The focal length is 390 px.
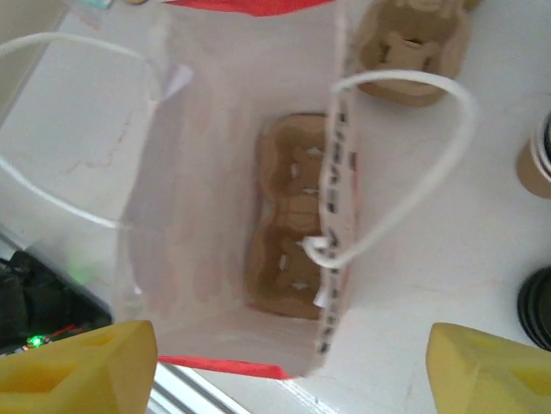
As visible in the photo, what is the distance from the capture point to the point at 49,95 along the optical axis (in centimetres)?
58.7

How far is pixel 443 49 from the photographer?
374 millimetres

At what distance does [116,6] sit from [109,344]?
62.9 centimetres

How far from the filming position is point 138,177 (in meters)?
0.235

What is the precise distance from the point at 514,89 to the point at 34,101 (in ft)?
2.140

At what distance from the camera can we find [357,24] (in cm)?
47.7

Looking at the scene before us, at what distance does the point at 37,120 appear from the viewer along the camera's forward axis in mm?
587

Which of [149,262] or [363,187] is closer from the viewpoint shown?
[149,262]

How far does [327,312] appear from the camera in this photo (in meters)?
0.202

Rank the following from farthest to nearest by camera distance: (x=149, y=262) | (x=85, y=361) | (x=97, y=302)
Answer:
(x=97, y=302) → (x=149, y=262) → (x=85, y=361)

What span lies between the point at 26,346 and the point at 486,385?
54.3 centimetres

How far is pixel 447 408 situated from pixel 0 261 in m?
0.602

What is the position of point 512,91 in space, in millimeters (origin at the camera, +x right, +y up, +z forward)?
(263, 128, 421)

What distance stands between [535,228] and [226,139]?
1.082 ft

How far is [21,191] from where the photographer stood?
22.69 inches

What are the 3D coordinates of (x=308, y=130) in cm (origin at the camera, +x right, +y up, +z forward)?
(3.6, 8.5, 43.0)

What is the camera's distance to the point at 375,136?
454 millimetres

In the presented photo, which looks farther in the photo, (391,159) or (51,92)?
(51,92)

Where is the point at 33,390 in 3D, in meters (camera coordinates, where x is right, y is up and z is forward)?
(-0.045, -0.034, 0.074)

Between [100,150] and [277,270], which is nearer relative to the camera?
[277,270]

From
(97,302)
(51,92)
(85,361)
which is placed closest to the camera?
(85,361)

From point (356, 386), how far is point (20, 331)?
361mm

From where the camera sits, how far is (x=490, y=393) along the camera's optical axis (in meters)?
0.066
